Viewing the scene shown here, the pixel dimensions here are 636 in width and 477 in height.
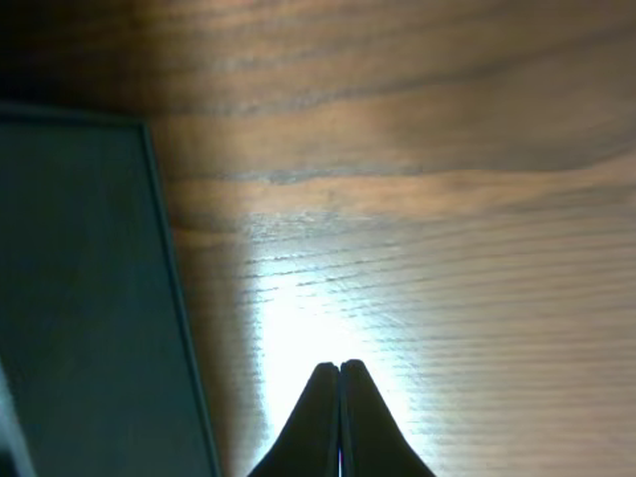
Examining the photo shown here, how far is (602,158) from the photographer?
0.138 metres

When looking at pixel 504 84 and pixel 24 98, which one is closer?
pixel 504 84

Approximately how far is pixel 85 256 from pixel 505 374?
0.155m

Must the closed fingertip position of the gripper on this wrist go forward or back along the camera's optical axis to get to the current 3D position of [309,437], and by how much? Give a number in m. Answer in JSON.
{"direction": "back", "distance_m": 0.030}

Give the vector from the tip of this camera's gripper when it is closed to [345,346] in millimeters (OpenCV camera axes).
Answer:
(8, 9, 76)

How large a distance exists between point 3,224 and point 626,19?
194 millimetres

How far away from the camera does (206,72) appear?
158 millimetres

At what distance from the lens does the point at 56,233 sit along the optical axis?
0.134m

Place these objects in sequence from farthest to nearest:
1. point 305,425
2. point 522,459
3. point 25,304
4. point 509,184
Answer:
point 522,459, point 509,184, point 25,304, point 305,425

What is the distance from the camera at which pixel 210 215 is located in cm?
17.0

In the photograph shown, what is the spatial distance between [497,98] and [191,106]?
0.109m

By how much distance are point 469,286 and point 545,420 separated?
0.061 m

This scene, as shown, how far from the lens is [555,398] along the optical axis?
0.159 metres

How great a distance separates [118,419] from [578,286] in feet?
0.550

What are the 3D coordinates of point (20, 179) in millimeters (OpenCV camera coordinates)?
(-85, -17, 125)

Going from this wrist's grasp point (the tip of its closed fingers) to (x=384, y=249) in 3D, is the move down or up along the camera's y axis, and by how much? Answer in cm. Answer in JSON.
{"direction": "up", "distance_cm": 3.0}

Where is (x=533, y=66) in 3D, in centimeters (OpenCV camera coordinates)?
(7.0, -5.6, 13.7)

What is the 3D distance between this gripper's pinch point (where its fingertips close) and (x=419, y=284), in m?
0.075

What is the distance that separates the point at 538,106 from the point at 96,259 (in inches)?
6.13

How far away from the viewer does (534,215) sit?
0.146m

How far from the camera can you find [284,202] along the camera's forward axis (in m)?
0.163

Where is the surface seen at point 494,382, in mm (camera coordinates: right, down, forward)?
(68, 55, 162)

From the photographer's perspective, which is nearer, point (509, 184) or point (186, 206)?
point (509, 184)

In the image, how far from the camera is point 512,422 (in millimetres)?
164

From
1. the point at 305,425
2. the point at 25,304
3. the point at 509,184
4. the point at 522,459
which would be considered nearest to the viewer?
the point at 305,425

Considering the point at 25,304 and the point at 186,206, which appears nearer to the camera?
the point at 25,304

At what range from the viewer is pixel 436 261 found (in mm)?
157
